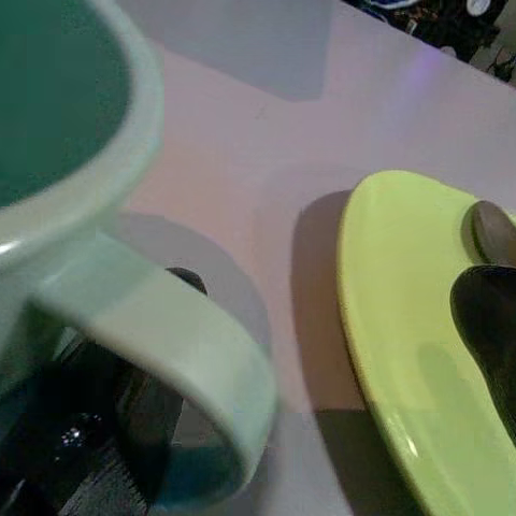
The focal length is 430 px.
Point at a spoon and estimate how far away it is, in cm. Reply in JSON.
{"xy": [501, 244], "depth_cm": 22.5}
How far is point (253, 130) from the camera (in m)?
0.23
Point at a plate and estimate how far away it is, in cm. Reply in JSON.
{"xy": [403, 253], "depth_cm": 18.6}
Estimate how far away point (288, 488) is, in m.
0.11
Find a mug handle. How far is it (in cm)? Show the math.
Location: (119, 298)
Edge pixels: (74, 256), (267, 433)
Size in pixels = sqrt((267 - 74)^2 + (433 - 256)^2) = 262 px
Real size: about 4.1 cm
Distance = focal length * real size / size in pixels = 430 * 4.1 / 262 = 6.7 cm
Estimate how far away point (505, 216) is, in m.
0.24
